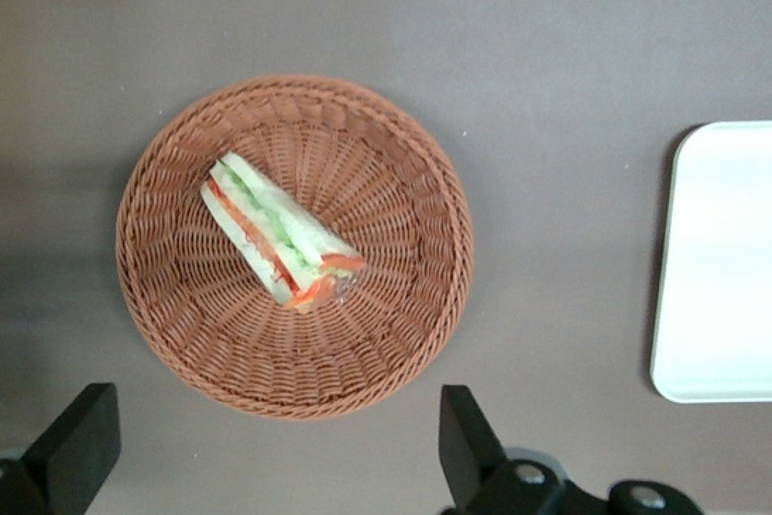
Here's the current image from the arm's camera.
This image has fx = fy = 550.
Determine whether the basket is narrower than 160 millimeters.
[A] Yes
[B] No

B

As seen in the photo, which lies farther from the camera: the sandwich or the basket?
[A] the sandwich
[B] the basket

B

What's the 3D distance the basket at column 172, row 295 to the sandwich at column 278, row 229?
[A] 69 millimeters
[B] 150 millimeters

B

